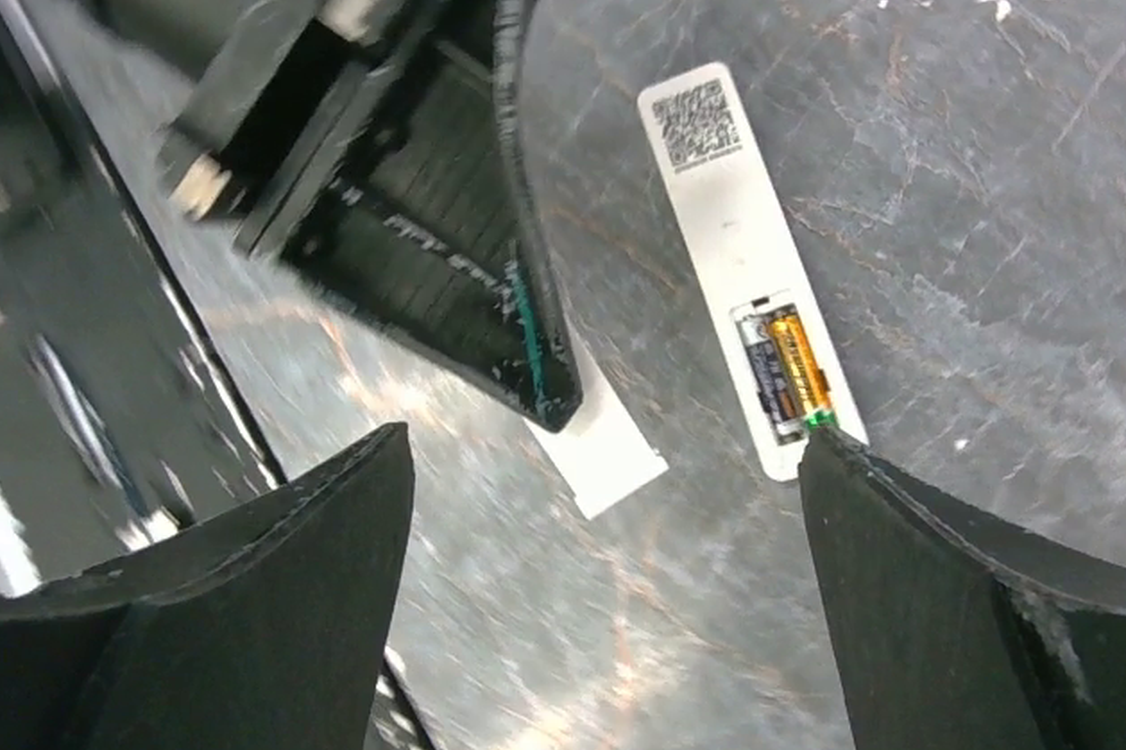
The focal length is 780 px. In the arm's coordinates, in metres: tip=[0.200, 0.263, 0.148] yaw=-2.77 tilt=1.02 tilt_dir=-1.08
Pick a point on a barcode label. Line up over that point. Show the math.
Barcode label: at (700, 136)
Where the gripper would land: (687, 441)
Gap right in the picture ~ 0.009 m
Gap up in the picture ~ 0.108 m
Picture right, in the arm's axes = (cos(yaw), sin(yaw)) = (cos(-2.77), sin(-2.77)) = (-0.932, -0.363)
Picture up, in the arm's axes = (-sin(yaw), cos(yaw)) = (0.363, -0.932)
Move = gap right * picture right + gap up * picture up = 0.009 * (-0.932, -0.363) + 0.108 * (0.363, -0.932) = (0.031, -0.104) m
Goal = tip + move = (0.200, 0.263) + (0.031, -0.104) = (0.231, 0.159) m
Distance to move = sqrt(0.031**2 + (-0.104)**2) = 0.109 m
Lined up before the move (within 0.02 m)? 0.109 >= 0.02, so no
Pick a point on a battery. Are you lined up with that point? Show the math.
Battery: at (774, 391)
Where the gripper would land: (687, 441)
Gap right in the picture ~ 0.032 m
Gap up in the picture ~ 0.018 m
Picture right, in the arm's axes = (cos(yaw), sin(yaw)) = (cos(-2.77), sin(-2.77)) = (-0.932, -0.363)
Picture up, in the arm's axes = (-sin(yaw), cos(yaw)) = (0.363, -0.932)
Move = gap right * picture right + gap up * picture up = 0.032 * (-0.932, -0.363) + 0.018 * (0.363, -0.932) = (-0.023, -0.028) m
Goal = tip + move = (0.200, 0.263) + (-0.023, -0.028) = (0.177, 0.235) m
Distance to move = sqrt((-0.023)**2 + (-0.028)**2) = 0.036 m
Lined up (within 0.02 m)? 0.036 >= 0.02, so no
